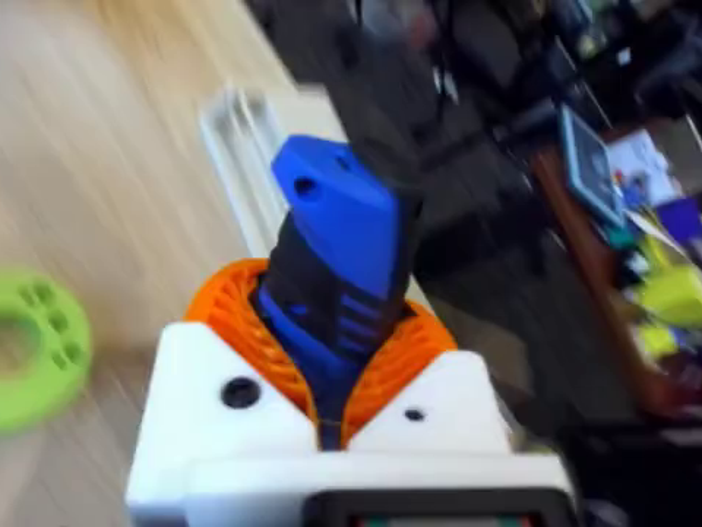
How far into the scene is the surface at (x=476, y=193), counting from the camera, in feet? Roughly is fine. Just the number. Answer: 9
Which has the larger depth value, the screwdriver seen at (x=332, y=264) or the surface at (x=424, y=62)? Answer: surface at (x=424, y=62)
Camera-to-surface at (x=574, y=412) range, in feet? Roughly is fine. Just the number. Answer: 9
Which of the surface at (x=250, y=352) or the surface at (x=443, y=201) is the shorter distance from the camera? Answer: surface at (x=250, y=352)
